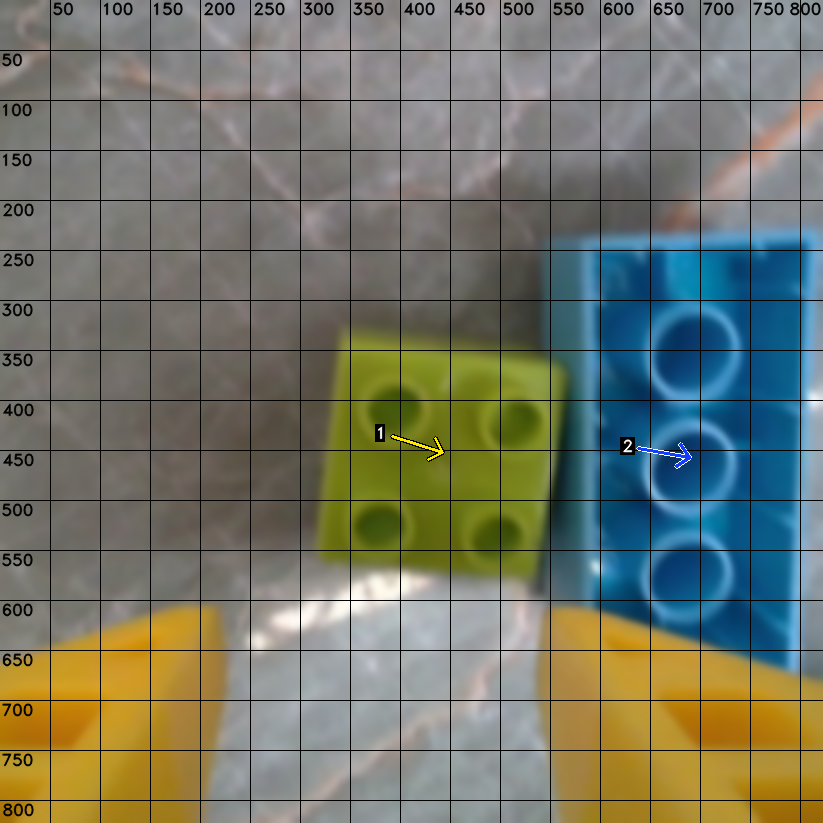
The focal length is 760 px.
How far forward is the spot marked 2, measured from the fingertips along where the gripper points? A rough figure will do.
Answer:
22 mm
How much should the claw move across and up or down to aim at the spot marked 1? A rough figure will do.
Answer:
right by 8 mm, up by 16 mm
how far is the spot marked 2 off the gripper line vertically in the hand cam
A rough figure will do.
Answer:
up by 13 mm
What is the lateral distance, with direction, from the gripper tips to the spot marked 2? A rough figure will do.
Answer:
right by 44 mm
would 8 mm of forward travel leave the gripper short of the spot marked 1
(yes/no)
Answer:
yes
